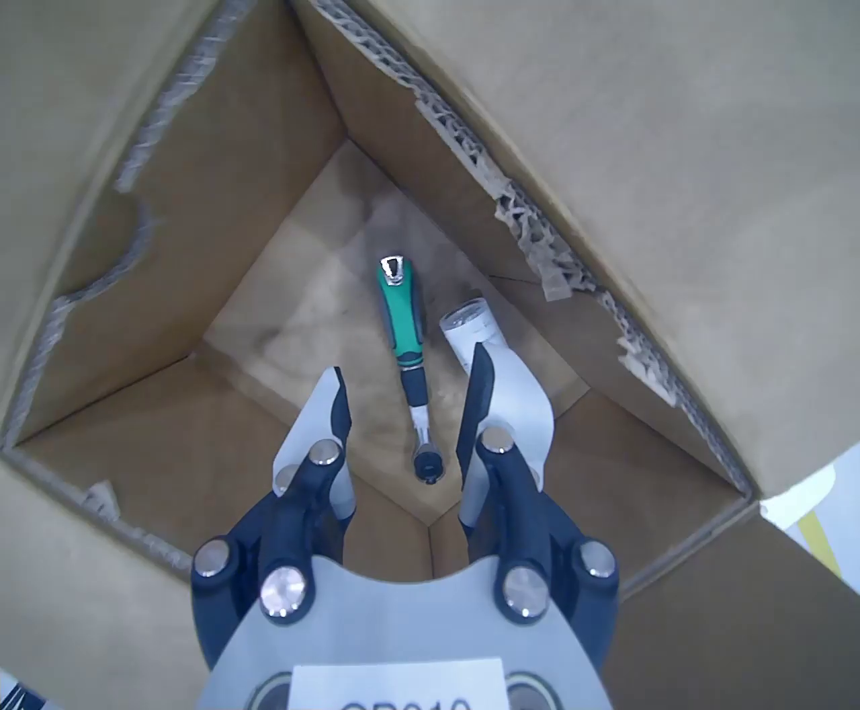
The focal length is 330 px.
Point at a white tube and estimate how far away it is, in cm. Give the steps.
Position in the image: (467, 323)
Endpoints: (451, 348), (496, 321)
Size in the image = √((496 - 451)² + (348 - 321)²) = 52 px
Physical size ≈ 3.7 cm
Depth = focal length · physical size / size in the image = 330 · 3.7 / 52 = 23.5 cm
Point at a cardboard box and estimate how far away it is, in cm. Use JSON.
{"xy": [605, 168], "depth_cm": 10.1}
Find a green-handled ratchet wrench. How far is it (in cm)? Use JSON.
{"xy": [402, 316], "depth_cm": 25.0}
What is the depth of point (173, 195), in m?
0.12
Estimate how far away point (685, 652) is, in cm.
13.7
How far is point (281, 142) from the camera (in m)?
0.16
